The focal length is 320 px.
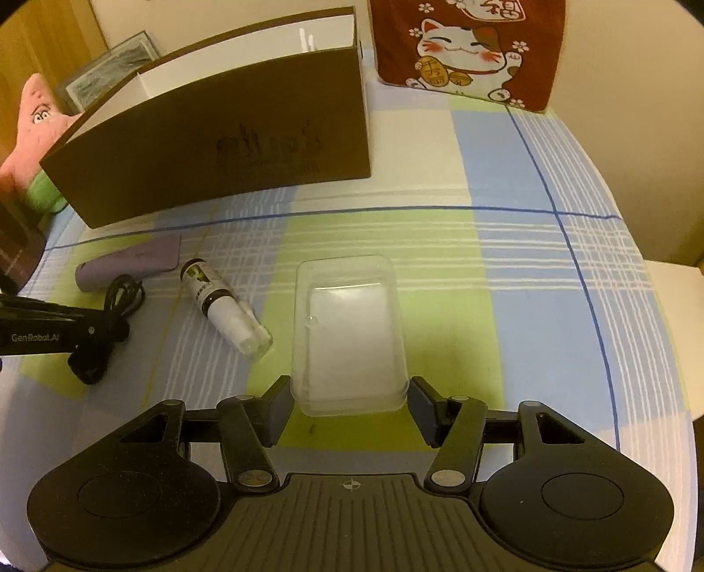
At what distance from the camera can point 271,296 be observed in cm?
21.5

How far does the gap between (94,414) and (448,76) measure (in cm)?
49.7

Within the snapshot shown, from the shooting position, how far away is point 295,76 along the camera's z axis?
0.593 feet

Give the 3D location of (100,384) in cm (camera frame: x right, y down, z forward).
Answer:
(-19.4, 6.3, 19.5)

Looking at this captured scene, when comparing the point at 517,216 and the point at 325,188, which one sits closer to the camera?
the point at 517,216

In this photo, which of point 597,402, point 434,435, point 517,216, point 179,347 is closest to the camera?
point 434,435

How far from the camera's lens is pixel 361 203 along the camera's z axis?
25.0 cm

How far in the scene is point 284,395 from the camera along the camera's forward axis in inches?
4.63

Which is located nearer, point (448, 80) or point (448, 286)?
point (448, 286)

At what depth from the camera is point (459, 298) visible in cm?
19.7

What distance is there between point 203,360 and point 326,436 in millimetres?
95

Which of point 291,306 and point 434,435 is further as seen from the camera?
point 291,306

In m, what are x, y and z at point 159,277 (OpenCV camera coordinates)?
(-0.159, -0.022, 0.240)

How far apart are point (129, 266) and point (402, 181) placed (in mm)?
244

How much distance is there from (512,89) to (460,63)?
0.226 feet

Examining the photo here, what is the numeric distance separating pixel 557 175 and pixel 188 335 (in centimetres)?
33.9

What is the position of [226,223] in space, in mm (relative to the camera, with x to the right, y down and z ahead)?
(-106, -68, 260)

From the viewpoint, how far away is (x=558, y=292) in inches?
7.47

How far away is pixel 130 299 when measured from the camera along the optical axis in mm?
211

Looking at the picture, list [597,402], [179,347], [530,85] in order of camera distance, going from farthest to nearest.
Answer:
1. [530,85]
2. [179,347]
3. [597,402]

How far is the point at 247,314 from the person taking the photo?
197mm

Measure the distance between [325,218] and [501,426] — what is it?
0.661 ft

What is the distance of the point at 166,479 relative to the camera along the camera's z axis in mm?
51
